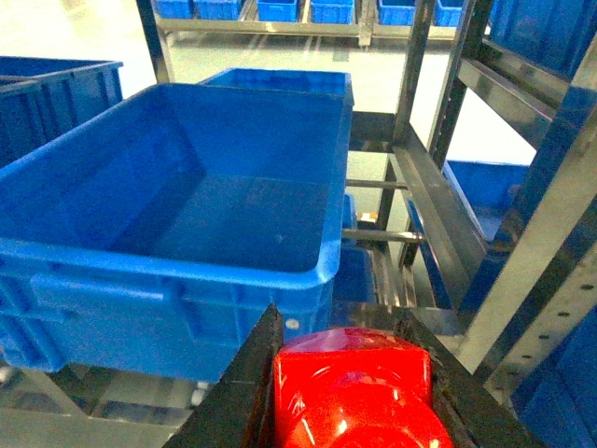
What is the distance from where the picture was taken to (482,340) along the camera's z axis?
1.417ft

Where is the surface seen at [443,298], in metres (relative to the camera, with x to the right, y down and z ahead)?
(0.201, 0.092, 0.536)

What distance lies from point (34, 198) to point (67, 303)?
0.172 m

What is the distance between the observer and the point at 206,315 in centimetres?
27.5

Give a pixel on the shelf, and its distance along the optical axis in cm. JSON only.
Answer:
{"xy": [522, 271], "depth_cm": 34.8}

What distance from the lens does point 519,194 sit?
327 millimetres

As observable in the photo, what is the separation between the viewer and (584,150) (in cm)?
26.3

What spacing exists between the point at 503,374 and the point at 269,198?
1.475 ft

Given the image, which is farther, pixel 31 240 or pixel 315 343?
pixel 31 240

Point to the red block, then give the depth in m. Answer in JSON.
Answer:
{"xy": [354, 391], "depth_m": 0.066}

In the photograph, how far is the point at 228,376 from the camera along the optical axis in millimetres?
70

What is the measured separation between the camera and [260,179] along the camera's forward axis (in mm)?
682

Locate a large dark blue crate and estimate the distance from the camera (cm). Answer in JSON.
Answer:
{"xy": [187, 204], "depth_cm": 61.5}

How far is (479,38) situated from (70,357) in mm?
962

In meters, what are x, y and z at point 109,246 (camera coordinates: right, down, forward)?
(-0.269, 0.017, 0.516)

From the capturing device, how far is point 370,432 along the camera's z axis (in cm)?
6.0

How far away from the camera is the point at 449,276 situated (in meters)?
0.533

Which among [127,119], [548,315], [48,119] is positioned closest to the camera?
[548,315]

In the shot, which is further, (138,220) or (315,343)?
(138,220)
